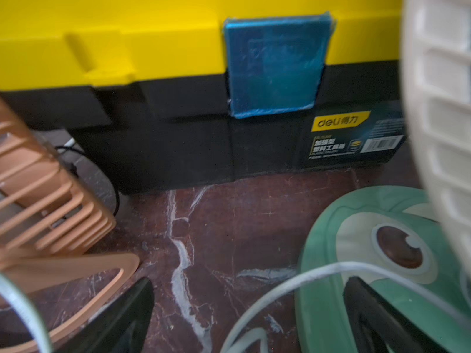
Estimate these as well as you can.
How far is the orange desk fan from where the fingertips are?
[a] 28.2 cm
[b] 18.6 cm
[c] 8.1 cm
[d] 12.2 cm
d
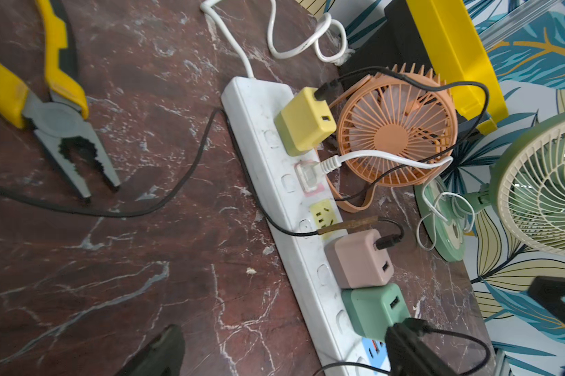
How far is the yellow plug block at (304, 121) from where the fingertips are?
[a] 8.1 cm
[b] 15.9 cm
b
